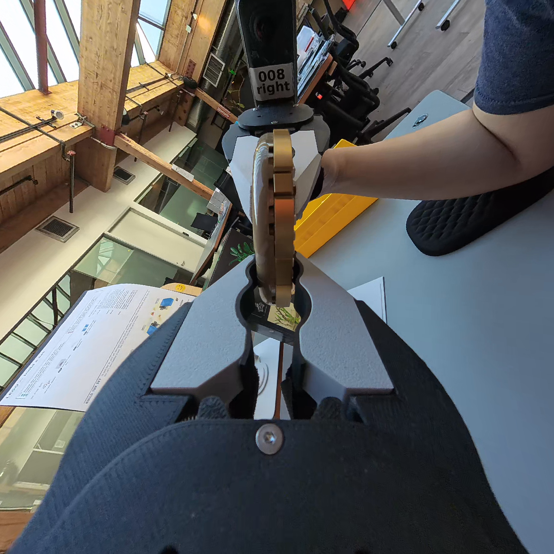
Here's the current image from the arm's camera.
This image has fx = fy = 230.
The round gold lego disc at (274,215) is at a depth of 3.8 in.
Along the camera's viewing axis, the printed instruction sheet at (90,344) is 19.2 in out.
In terms of distance to the camera, between the yellow bin at (326,215) and the point at (235,379) the larger belongs to the yellow bin at (326,215).
From the camera, the point at (67,271) is more distant than the point at (440,329) by 136.3 in.
